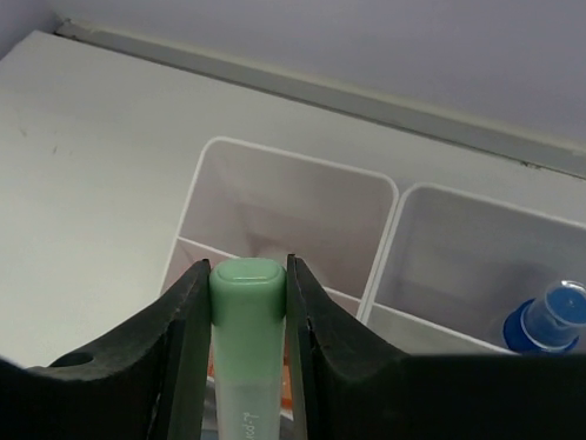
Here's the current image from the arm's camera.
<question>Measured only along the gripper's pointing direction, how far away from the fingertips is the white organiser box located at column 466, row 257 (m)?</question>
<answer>0.036m</answer>
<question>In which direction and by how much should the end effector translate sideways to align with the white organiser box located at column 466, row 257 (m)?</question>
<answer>0.096m right</answer>
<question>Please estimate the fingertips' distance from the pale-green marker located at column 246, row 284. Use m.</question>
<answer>0.019m</answer>
